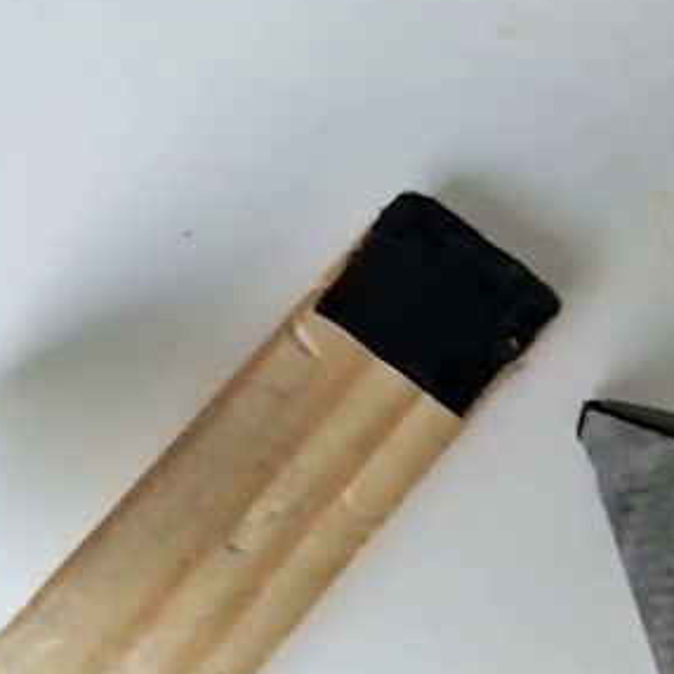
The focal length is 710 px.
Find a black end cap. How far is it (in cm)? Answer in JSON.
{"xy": [437, 298], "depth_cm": 9.6}
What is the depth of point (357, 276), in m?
0.097
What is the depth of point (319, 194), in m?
0.104
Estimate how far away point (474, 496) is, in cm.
10.1
